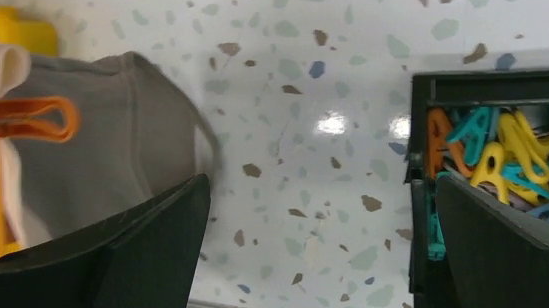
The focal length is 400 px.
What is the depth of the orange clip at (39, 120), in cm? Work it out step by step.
Real size ≈ 1.6 cm
Opposite edges: (39, 98), (39, 139)
Apparent size = 139 - 98 = 41 px
Distance from the camera = focal length × real size / apparent size = 400 × 1.6 / 41 = 15.6 cm
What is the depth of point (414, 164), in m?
0.252
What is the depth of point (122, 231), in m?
0.090
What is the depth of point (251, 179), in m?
0.378
